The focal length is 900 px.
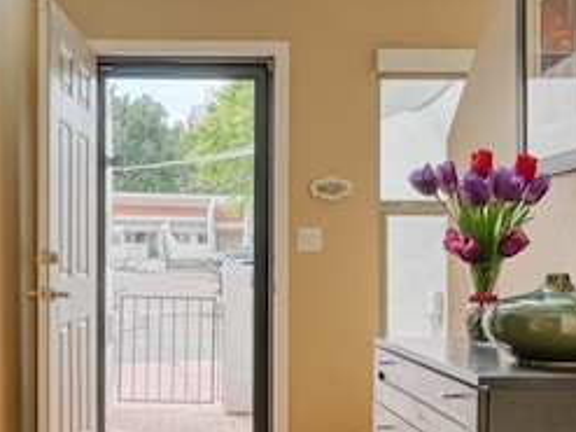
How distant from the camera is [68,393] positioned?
11.5 ft

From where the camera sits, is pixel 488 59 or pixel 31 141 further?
pixel 31 141

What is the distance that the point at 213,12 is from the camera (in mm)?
4424

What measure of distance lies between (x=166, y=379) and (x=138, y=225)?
4.19ft

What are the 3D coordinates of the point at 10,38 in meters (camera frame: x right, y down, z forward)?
(-1.12, -0.72, 3.57)

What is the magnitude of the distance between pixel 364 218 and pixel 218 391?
155 centimetres

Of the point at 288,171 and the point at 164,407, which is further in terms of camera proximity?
the point at 164,407

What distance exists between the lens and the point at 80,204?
3783mm

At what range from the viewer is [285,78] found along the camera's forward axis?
4.44 m

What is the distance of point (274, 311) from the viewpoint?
14.4ft

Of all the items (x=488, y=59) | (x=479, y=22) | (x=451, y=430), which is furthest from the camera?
(x=479, y=22)

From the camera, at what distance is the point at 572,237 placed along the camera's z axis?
8.47ft

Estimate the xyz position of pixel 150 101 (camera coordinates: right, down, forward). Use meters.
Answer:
(-0.69, -0.57, 4.51)

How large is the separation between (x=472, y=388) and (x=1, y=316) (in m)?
2.00

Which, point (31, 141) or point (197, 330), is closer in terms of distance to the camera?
point (31, 141)

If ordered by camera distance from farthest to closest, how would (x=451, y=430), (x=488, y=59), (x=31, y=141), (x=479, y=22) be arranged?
(x=479, y=22), (x=31, y=141), (x=488, y=59), (x=451, y=430)

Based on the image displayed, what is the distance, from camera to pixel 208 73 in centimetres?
454

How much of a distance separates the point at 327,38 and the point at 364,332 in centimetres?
141

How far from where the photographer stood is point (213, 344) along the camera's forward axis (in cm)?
525

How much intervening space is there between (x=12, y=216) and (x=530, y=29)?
6.47 ft

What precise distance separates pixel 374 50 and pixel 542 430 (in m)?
2.97

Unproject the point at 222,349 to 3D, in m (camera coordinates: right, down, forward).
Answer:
(-0.38, 0.78, 5.24)

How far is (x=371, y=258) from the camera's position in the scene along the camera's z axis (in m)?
4.46
